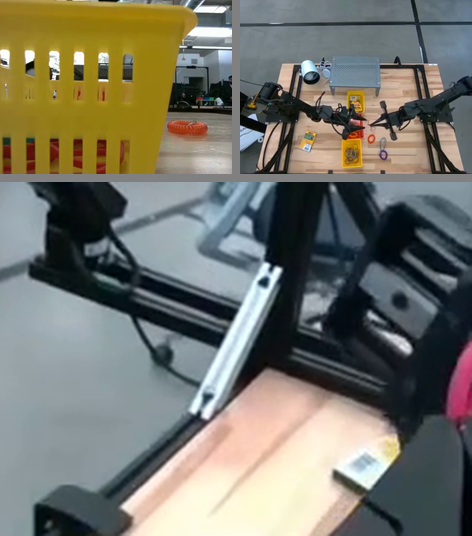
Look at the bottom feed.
What's the camera depth reading for the spot at pixel (225, 189)? Roughly is fine. Say it as you would aloud.
one hundred ninety-eight centimetres

Based on this photo, what's the distance between the spot at pixel (69, 421) and the spot at pixel (95, 466)? Roughly is fine. Say it as you would aloud.
nineteen centimetres

How far does the spot at pixel (95, 466) lie from the point of view of this shot? Roughly is fine. Say it as you would aloud.
one hundred seventy-nine centimetres

The spot at pixel (438, 460) is it farther from camera than the spot at pixel (264, 445)? Reply YES or NO.
NO

The spot at pixel (282, 306) vs the spot at pixel (56, 502), which is nearer the lens?
the spot at pixel (56, 502)

